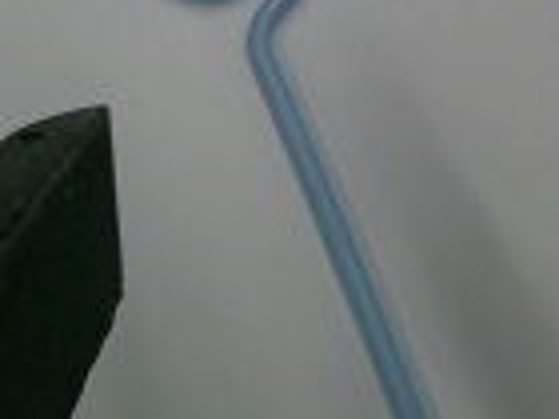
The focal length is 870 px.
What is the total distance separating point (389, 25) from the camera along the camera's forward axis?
16.5cm

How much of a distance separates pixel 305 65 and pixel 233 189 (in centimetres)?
2.7

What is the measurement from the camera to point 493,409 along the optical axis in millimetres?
156

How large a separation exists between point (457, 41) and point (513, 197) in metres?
0.032

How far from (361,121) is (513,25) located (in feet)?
0.117

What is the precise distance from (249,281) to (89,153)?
7.4 cm

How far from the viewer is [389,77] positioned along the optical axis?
0.539 feet

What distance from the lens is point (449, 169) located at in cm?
16.2

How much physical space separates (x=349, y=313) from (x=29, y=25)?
82 millimetres

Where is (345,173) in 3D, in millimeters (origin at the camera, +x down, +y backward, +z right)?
(-7, -162, 13)

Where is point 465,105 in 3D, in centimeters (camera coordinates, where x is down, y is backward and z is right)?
(-2.0, -16.3, 3.6)

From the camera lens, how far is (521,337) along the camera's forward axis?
157mm

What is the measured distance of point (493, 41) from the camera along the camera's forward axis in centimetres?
16.4

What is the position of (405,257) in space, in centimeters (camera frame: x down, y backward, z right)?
(0.9, -16.0, 2.3)

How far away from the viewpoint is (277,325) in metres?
0.160

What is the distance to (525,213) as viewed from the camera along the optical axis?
0.160 meters

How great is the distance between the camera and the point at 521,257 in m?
0.159

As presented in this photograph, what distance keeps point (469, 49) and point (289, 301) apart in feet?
0.193
